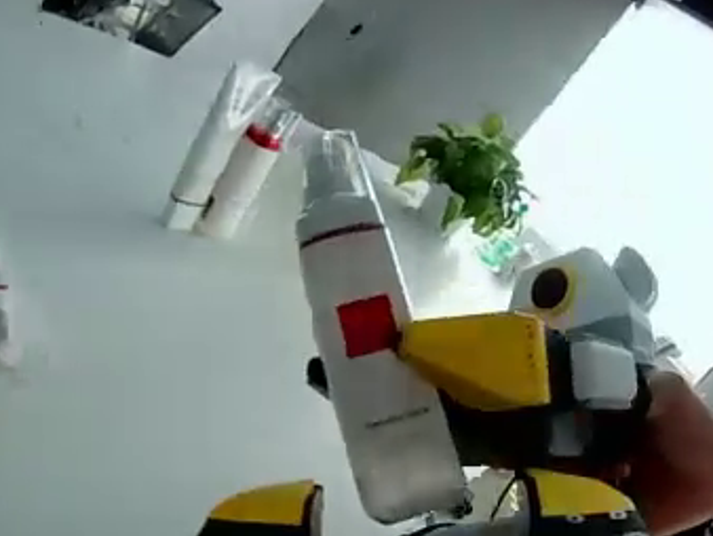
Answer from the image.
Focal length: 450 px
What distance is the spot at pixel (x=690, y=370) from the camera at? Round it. 186 centimeters
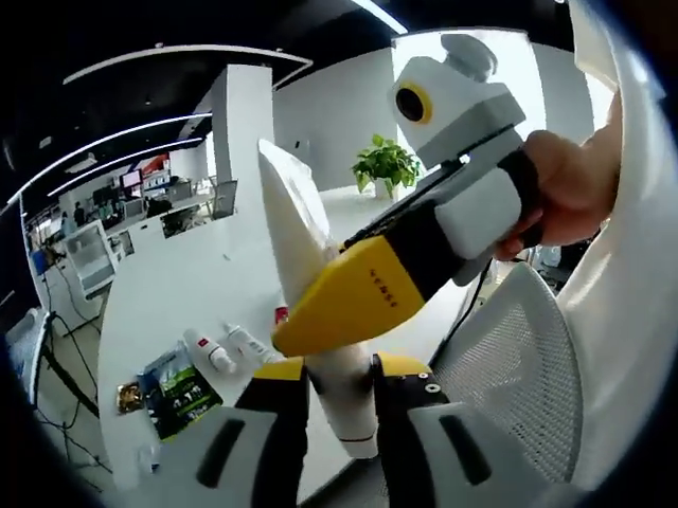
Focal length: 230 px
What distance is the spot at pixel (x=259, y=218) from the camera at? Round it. 100 centimeters
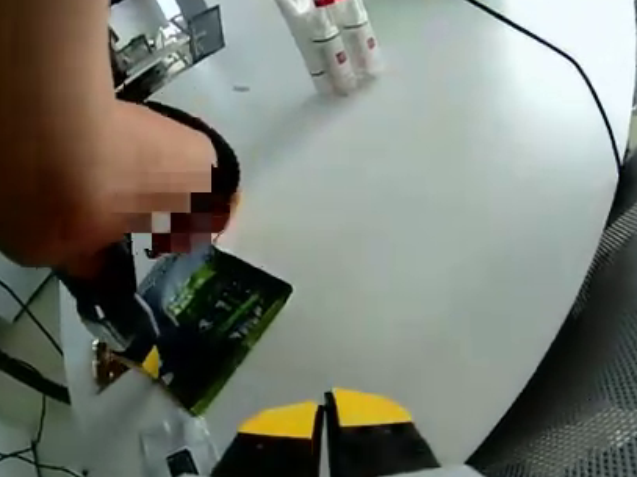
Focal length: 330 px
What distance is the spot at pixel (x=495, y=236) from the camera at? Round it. 20 centimeters
